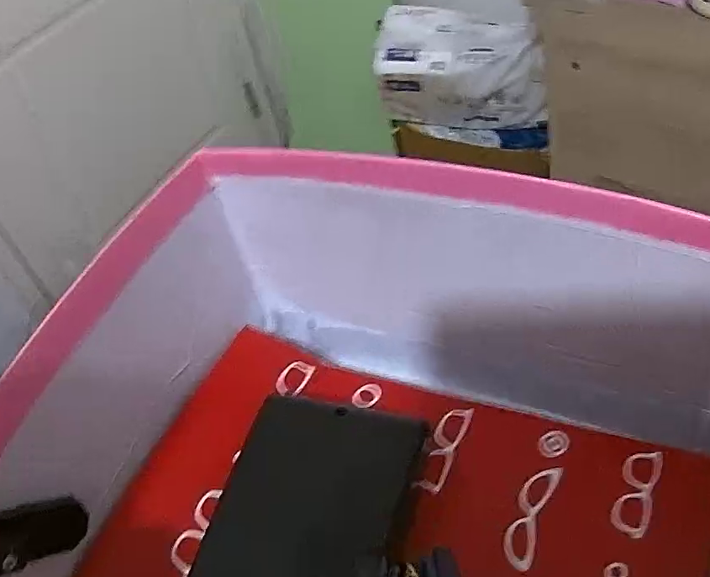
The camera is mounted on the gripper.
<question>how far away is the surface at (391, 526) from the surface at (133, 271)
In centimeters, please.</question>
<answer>Around 12.2 centimeters.</answer>
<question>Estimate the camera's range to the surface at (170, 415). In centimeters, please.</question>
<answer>Around 23.0 centimeters.</answer>
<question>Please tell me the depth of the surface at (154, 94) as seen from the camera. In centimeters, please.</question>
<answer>Around 136.7 centimeters.</answer>
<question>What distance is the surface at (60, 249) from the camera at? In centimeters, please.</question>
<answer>Around 123.5 centimeters.</answer>
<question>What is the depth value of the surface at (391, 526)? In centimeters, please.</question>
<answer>Around 18.6 centimeters.</answer>
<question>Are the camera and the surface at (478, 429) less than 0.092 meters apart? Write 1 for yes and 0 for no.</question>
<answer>0</answer>
